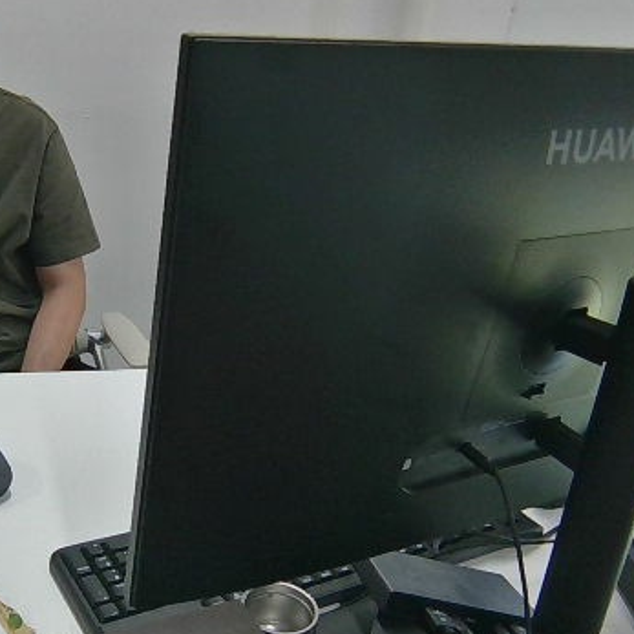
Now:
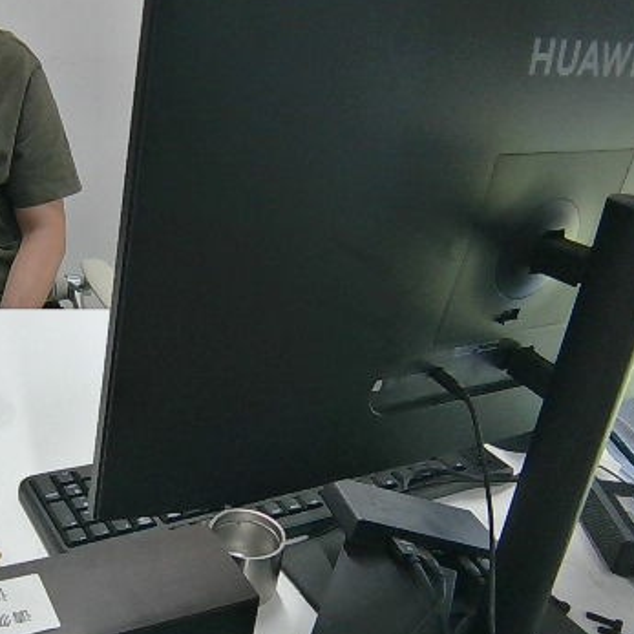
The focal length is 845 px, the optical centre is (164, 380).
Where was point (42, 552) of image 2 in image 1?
[77, 630]
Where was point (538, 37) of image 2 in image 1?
[554, 129]
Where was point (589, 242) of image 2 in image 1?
[613, 319]
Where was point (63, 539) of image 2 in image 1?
[96, 616]
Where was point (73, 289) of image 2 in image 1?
[94, 342]
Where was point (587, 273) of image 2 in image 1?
[612, 352]
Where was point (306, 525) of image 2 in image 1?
[337, 593]
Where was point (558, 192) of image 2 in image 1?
[579, 271]
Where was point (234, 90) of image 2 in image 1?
[261, 199]
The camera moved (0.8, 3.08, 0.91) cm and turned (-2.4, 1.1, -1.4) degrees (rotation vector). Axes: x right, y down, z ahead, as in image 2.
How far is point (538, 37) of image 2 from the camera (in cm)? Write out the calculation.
Same point in image 1: (554, 129)
Lens distortion: small
Without the rotation = (554, 129) rotated by (2.4, -1.1, 1.4) degrees = (546, 102)
Parallax in y = 102 - 37 = 65 px
Pixels from centre = 102 - 380 = -278 px
Depth = (focal length · move down - pixels from centre · move ahead) / parallax = (845 · 3.08 - (-278) · 0.91) / 65 = (2602.6 - (-252.98)) / 65 = 2855.58 / 65 = 43.9 cm
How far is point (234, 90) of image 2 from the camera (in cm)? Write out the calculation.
Same point in image 1: (261, 199)
Lens distortion: small
Without the rotation = (261, 199) rotated by (2.4, -1.1, 1.4) degrees = (250, 164)
Parallax in y = 164 - 90 = 74 px
Pixels from centre = 164 - 380 = -216 px
Depth = (focal length · move down - pixels from centre · move ahead) / parallax = (845 · 3.08 - (-216) · 0.91) / 74 = (2602.6 - (-196.56)) / 74 = 2799.16 / 74 = 37.8 cm
